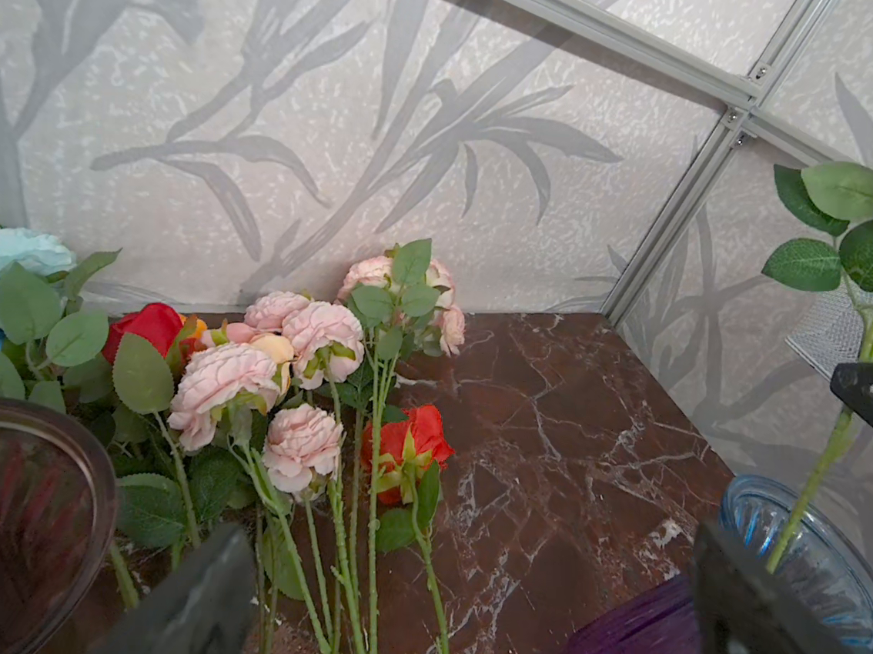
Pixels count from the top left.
Operator: If a grasp were aimed at the exact centre of this view, on which side of the gripper would the pink flower at pixel x=305, y=438 be, right or left?
1: left 2: right
Robot: 1
Operator: After spinning the image half a turn, is the pink flower at pixel x=305, y=438 on the left-hand side?
1: yes 2: no
Robot: 2
